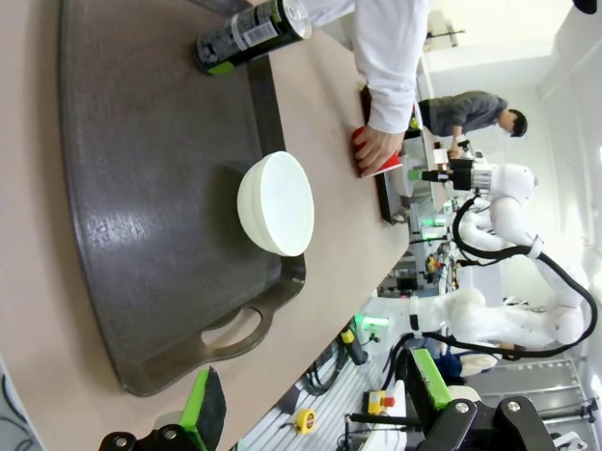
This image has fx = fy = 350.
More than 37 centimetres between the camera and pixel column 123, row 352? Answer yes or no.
no
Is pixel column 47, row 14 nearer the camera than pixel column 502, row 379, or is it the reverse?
pixel column 47, row 14
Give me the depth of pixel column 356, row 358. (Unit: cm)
approximately 94.9 centimetres
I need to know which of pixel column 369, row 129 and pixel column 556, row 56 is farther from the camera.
pixel column 556, row 56
